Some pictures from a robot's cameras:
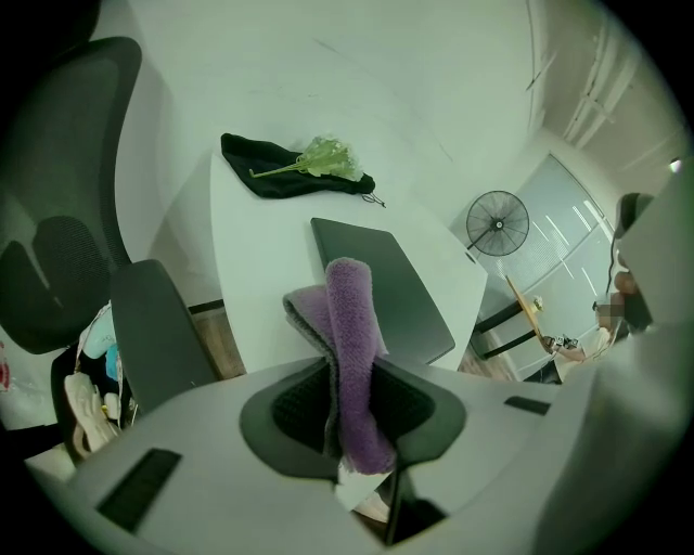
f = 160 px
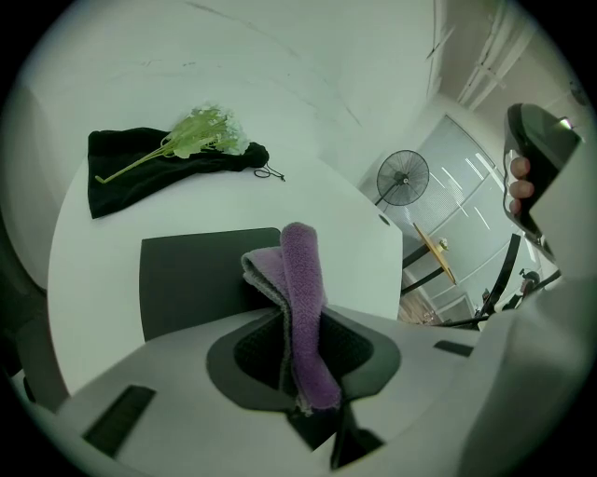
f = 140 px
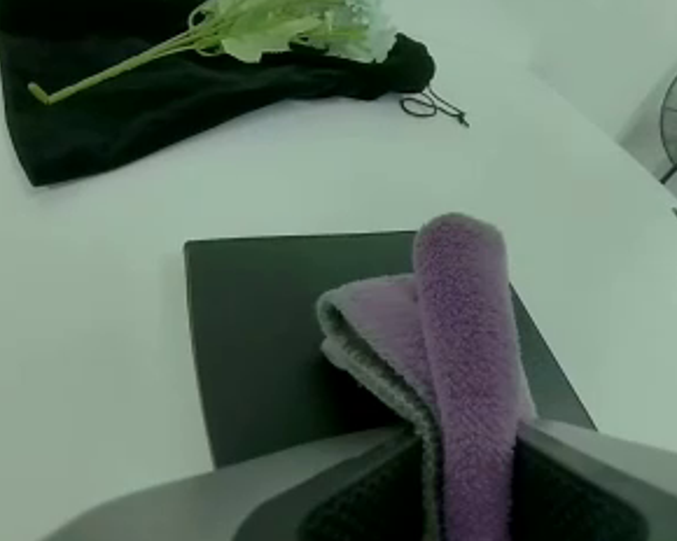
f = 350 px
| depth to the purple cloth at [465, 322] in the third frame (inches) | 3 |
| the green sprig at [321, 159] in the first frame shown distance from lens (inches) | 13 |
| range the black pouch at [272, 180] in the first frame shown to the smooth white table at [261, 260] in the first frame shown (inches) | 8 |
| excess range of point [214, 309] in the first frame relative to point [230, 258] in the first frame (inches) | 24 |
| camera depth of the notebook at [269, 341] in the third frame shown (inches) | 5 |
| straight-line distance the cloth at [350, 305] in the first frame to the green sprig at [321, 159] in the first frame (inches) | 15 |
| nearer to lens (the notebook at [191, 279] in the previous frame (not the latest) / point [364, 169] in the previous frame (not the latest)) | notebook at [191, 279] in the previous frame (not the latest) |
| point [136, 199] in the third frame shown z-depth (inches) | 7 |
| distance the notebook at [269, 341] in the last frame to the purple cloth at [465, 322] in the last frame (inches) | 3 |
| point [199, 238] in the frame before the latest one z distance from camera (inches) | 5 |
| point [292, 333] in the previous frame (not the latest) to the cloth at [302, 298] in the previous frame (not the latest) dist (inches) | 1 |
